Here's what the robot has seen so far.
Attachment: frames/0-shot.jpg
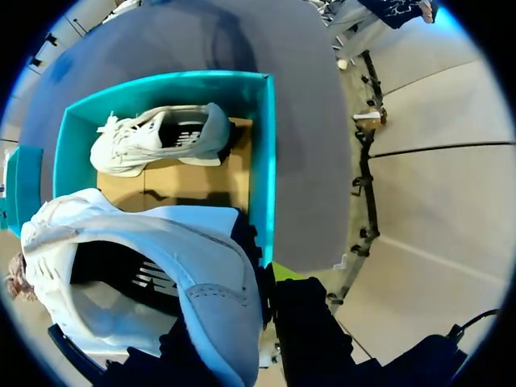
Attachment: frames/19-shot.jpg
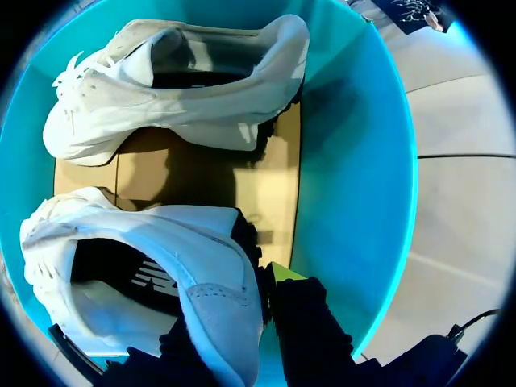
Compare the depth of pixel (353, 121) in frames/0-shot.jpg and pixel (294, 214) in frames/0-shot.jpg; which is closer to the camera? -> pixel (294, 214) in frames/0-shot.jpg
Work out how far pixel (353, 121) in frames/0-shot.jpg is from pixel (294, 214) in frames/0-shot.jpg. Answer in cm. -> approx. 134.6 centimetres
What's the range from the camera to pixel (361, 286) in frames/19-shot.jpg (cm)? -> approx. 8.7 centimetres
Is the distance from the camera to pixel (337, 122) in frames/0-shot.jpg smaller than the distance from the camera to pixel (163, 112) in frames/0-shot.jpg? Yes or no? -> no
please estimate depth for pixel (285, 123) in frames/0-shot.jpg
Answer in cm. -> approx. 32.6 centimetres
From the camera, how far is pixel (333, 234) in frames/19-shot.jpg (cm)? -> approx. 12.7 centimetres
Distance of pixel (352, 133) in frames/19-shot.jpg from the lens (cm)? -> approx. 10.7 centimetres
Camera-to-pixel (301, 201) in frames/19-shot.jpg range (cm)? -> approx. 18.4 centimetres
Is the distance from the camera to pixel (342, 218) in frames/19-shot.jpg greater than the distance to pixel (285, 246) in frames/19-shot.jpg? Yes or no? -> no
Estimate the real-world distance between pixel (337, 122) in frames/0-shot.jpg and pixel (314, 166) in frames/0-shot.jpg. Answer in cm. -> approx. 13.4 centimetres
